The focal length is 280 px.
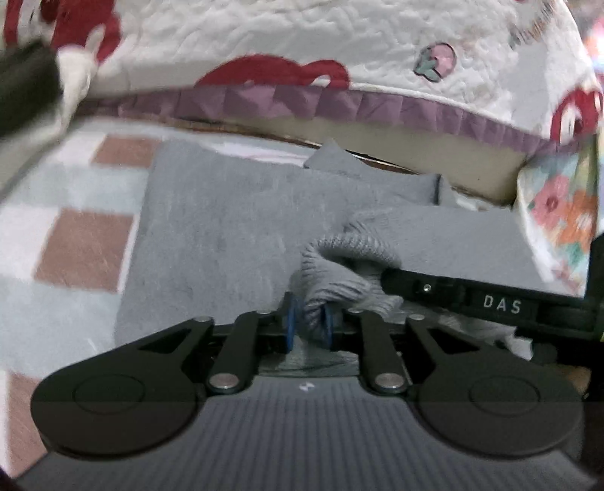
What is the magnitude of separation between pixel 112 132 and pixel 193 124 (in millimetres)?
105

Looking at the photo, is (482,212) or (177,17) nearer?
(177,17)

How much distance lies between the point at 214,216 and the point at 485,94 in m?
0.466

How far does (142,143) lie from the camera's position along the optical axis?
0.254 metres

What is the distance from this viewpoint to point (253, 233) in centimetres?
19.1

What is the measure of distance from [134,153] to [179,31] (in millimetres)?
150

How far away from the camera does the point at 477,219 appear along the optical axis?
330 millimetres

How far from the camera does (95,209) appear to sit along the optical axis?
0.174 meters

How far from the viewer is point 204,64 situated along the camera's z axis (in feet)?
0.892

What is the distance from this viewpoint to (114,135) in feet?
0.810

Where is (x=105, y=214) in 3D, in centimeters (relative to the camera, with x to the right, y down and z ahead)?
(-15.1, -1.3, 17.6)

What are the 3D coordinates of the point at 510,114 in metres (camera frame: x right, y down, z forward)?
(0.384, -0.220, 0.389)

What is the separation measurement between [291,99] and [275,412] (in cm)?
35.0

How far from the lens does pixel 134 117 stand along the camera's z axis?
285 millimetres

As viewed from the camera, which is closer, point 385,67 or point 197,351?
point 197,351

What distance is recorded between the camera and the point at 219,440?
0.041 meters

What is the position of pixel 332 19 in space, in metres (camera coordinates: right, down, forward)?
(0.032, -0.253, 0.264)

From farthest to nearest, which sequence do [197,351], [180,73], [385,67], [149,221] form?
[385,67]
[180,73]
[149,221]
[197,351]

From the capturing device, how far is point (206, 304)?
136mm

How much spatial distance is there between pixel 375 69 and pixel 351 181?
0.602 ft

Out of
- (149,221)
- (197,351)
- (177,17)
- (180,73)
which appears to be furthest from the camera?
(180,73)

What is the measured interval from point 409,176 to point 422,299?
0.268 metres
